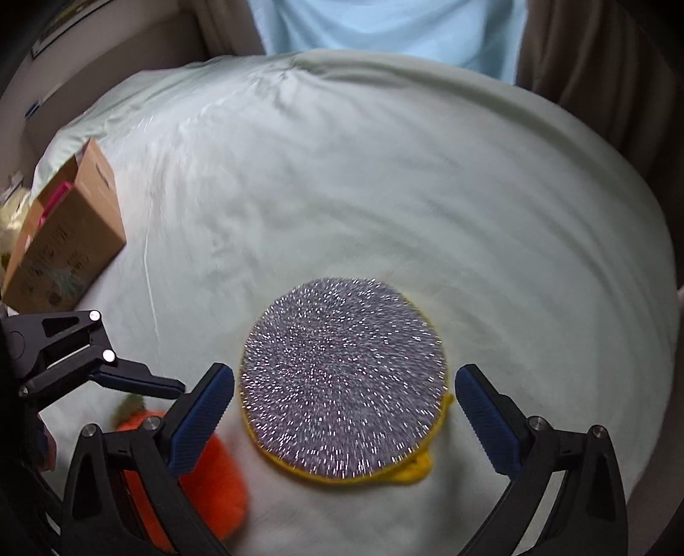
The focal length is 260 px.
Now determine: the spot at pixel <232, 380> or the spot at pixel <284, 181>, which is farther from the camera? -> the spot at pixel <284, 181>
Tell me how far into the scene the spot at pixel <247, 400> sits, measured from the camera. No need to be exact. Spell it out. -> four inches
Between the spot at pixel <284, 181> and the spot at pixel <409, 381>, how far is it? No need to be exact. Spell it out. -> seven inches
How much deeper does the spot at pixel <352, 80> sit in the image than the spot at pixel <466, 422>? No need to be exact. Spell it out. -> nine inches
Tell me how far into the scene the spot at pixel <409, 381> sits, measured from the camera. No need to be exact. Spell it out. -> four inches
